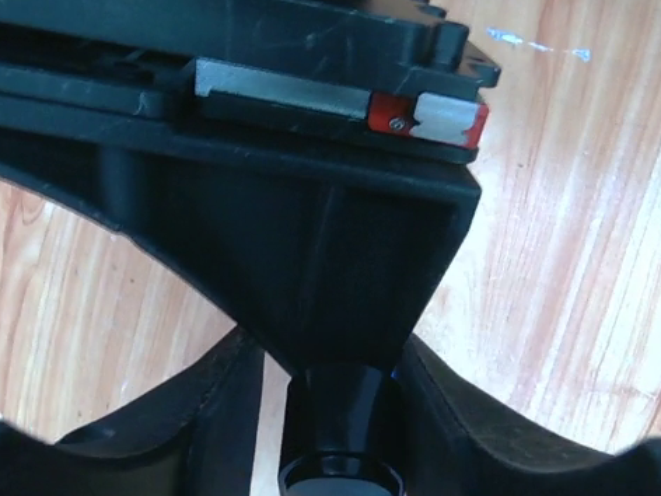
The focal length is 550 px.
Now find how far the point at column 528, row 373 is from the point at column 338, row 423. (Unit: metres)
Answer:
0.150 m
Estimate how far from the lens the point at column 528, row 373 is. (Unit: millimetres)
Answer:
236 mm
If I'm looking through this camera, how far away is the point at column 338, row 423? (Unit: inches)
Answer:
4.4 in
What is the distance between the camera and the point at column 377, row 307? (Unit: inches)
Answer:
4.5 in
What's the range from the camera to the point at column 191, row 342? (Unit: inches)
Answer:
9.7 in
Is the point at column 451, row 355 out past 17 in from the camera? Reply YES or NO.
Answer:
NO
